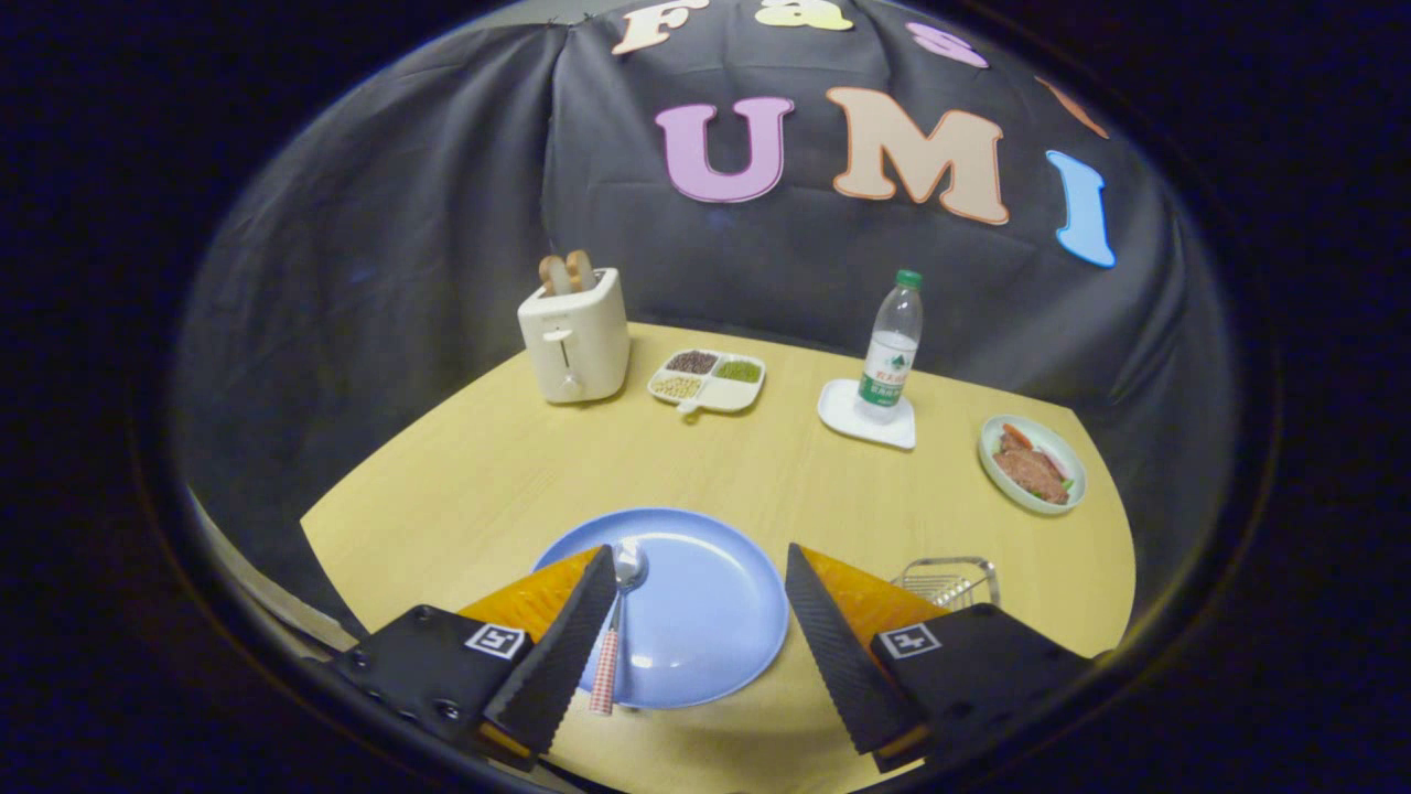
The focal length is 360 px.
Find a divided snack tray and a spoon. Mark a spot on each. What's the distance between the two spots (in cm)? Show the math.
Divided snack tray: at (698, 389), depth ≈ 52.1 cm
Spoon: at (629, 558), depth ≈ 28.6 cm
Gap in the image plane ≈ 19.0 cm
Depth gap = 52.1 - 28.6 = 23.5 cm
Total distance = √(gap in the image plane² + depth gap²) = √(19.0² + 23.5²) = 30.2 cm
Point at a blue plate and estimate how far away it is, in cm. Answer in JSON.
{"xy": [702, 626], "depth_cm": 23.6}
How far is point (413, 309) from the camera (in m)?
0.612
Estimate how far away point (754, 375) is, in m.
0.556
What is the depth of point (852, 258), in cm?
57.5
